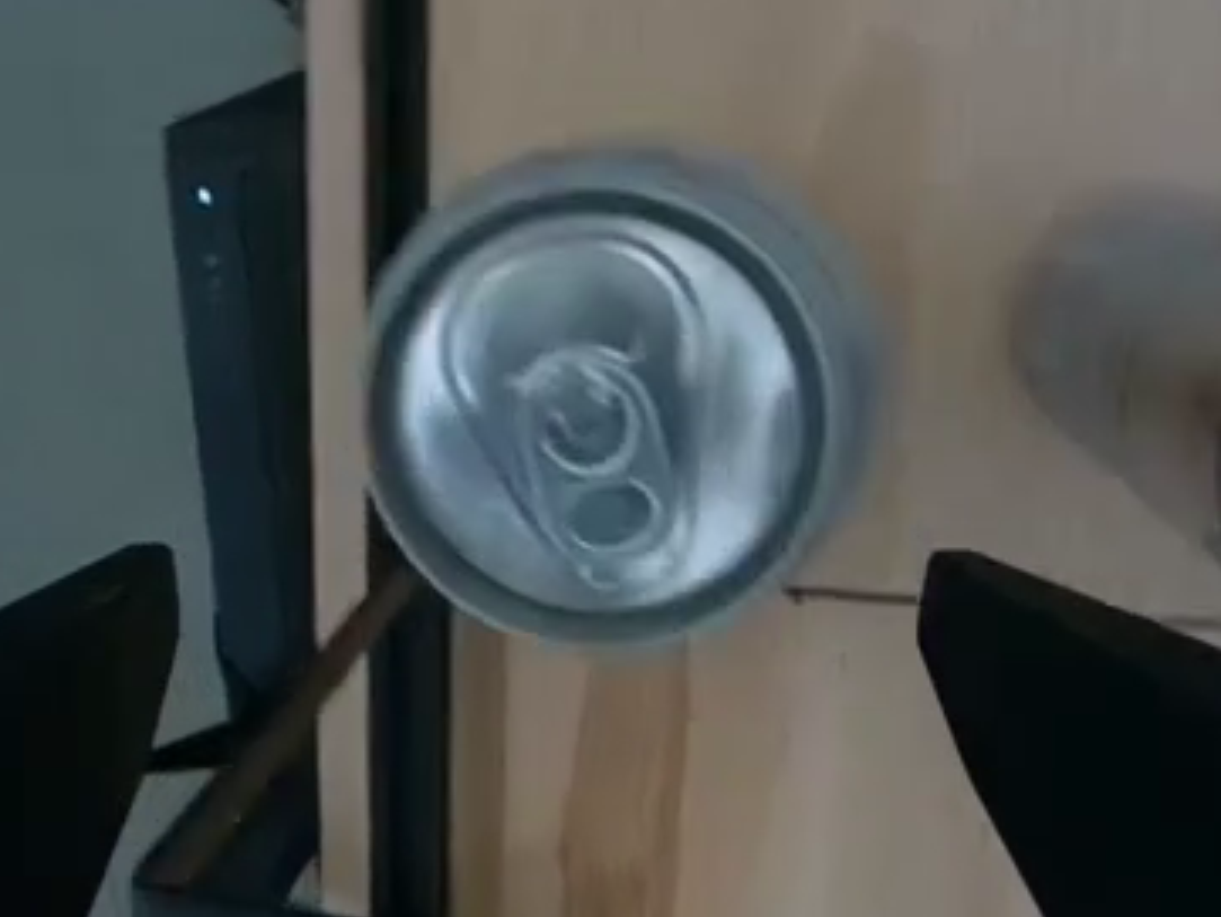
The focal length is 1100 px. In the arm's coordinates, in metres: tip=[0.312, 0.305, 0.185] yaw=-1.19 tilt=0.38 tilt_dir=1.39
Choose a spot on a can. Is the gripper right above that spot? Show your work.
Can: at (600, 394)
Where the gripper would land: (603, 554)
Error right in the image ≈ 0.000 m
Error up in the image ≈ 0.018 m
Image right, in the arm's axes = (cos(yaw), sin(yaw)) = (cos(-1.19), sin(-1.19)) = (0.372, -0.928)
Image up, in the arm's axes = (-sin(yaw), cos(yaw)) = (0.928, 0.372)
Move = error right · image right + error up · image up = 0.000 · (0.372, -0.928) + 0.018 · (0.928, 0.372) = (0.017, 0.007) m
Target = tip + move = (0.312, 0.305) + (0.017, 0.007) = (0.329, 0.312) m
Length of the move = √(0.017² + 0.007²) = 0.018 m
Lined up (within 0.02 m)? 0.018 < 0.02, so yes
